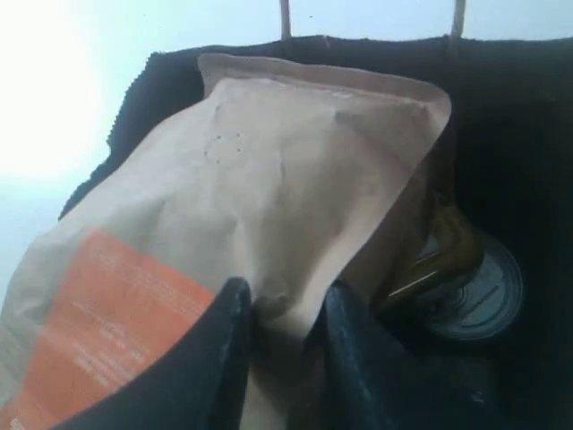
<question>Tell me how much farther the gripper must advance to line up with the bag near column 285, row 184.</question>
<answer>About 2.8 centimetres, forward only.</answer>
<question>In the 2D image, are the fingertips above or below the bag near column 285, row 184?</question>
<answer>The fingertips appear below the bag near column 285, row 184 in the 2D image.</answer>
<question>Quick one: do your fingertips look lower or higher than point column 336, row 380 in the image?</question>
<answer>In the image, the fingertips appear higher than point column 336, row 380.</answer>
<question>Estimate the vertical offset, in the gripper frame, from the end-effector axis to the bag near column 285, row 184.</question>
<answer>You'd move 2.7 centimetres up.</answer>
